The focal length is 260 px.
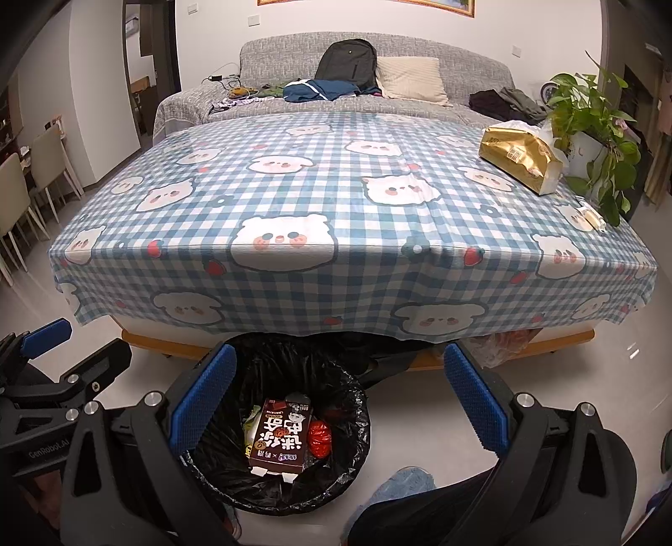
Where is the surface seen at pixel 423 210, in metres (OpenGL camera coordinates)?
(0.090, 0.071, -0.276)

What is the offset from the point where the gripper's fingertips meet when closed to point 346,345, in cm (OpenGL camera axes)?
(0.6, -8.6, -30.6)

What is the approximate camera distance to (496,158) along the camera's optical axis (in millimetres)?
396

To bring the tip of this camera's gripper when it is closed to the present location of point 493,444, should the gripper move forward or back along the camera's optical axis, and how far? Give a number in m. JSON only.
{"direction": "back", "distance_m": 0.073}

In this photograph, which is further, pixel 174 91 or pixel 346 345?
pixel 174 91

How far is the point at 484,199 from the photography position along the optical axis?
0.307 m

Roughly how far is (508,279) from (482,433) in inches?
9.57

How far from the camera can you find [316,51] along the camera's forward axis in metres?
1.199

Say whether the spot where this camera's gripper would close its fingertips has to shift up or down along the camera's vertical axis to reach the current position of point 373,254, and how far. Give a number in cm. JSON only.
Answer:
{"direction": "up", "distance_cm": 5.4}

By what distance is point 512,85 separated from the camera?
3.974 feet

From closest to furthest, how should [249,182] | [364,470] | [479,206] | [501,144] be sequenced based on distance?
[479,206], [249,182], [501,144], [364,470]

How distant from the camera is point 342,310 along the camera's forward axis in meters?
0.304

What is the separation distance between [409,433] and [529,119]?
176.0cm

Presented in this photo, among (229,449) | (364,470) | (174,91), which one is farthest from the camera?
(174,91)

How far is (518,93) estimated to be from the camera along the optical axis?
42.11 inches

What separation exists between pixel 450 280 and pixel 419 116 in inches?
41.69

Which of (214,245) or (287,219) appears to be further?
(287,219)

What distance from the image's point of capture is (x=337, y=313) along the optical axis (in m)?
0.308

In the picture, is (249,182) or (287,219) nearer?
(287,219)

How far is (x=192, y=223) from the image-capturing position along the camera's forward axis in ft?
0.843

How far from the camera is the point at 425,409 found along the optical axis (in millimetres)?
536

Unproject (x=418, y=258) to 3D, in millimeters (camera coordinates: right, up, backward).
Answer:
(72, 15, -239)

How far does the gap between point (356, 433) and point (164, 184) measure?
48.0cm

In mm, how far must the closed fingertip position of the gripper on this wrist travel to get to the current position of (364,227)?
146

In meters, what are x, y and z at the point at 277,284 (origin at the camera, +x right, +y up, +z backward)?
(-0.068, -0.012, -0.266)

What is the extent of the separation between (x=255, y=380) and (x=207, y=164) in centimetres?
40.1

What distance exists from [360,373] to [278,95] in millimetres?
1415
